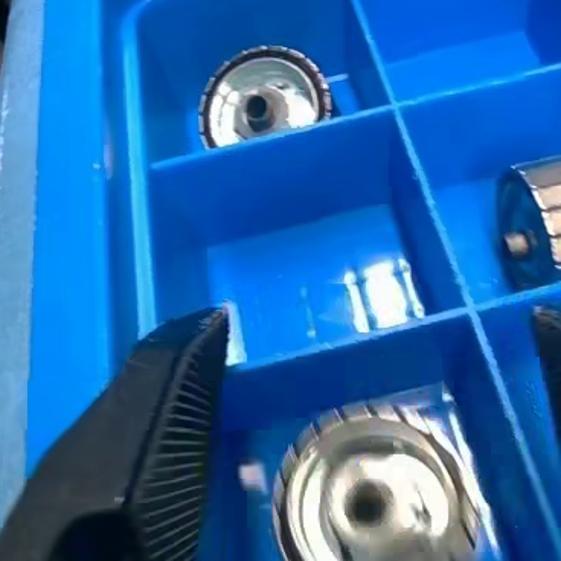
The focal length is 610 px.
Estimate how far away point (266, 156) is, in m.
0.134
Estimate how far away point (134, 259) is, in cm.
11.7
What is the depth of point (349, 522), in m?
0.106
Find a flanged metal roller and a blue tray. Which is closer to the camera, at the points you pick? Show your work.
Flanged metal roller: pixel (375, 494), depth ≈ 10.7 cm
Blue tray: pixel (480, 31), depth ≈ 17.8 cm
Depths: 10.7 < 17.8
Answer: flanged metal roller
